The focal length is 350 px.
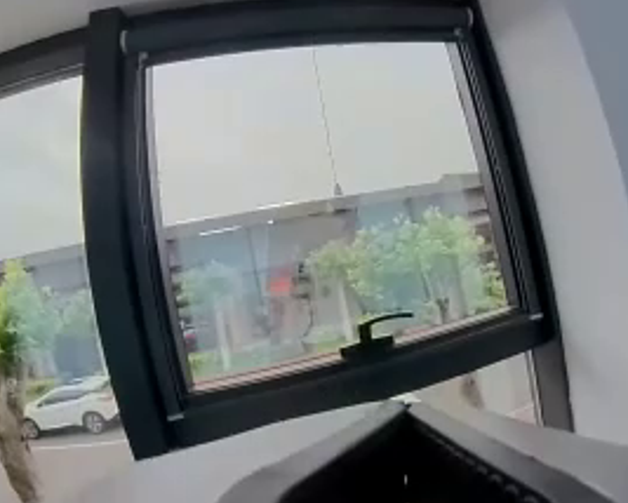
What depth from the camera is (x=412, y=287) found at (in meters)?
0.772

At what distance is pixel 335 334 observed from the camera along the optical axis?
2.484 ft

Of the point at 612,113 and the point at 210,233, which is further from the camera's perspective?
the point at 210,233

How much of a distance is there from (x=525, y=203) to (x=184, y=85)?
32.39 inches

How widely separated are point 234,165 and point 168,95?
22.6 cm

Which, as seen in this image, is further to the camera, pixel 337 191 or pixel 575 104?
pixel 337 191

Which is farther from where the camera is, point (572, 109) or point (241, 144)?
point (241, 144)

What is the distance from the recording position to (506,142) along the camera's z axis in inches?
28.55

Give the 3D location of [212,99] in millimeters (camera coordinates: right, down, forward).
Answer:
(-233, -331, 759)

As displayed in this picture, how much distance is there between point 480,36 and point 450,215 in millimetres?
474

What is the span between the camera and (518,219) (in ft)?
2.358

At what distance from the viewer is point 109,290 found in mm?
639

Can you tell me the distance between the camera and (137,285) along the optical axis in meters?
0.666

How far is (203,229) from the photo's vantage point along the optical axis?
748mm

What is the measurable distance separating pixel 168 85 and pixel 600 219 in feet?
3.100

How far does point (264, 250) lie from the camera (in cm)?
75.5

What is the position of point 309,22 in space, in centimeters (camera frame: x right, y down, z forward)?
(-2.9, -51.8, 72.6)

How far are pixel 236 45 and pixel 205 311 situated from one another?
0.582m

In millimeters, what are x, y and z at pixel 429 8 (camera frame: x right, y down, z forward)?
(261, -607, 733)

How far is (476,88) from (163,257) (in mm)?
799

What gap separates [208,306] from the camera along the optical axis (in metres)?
0.743
